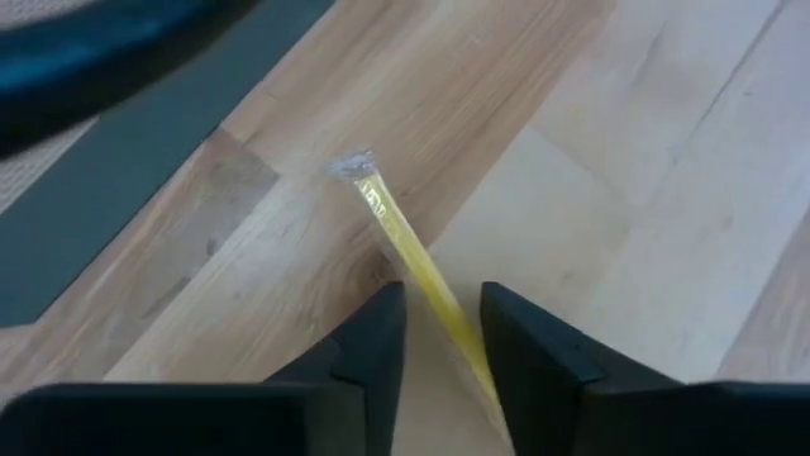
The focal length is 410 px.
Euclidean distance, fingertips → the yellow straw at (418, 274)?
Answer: 1.5 cm.
